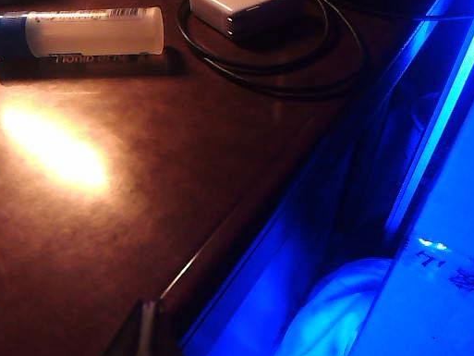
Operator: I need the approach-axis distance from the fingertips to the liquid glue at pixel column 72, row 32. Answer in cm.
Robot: roughly 27.7 cm
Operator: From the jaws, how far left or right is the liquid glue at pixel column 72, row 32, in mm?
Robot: left: 91 mm
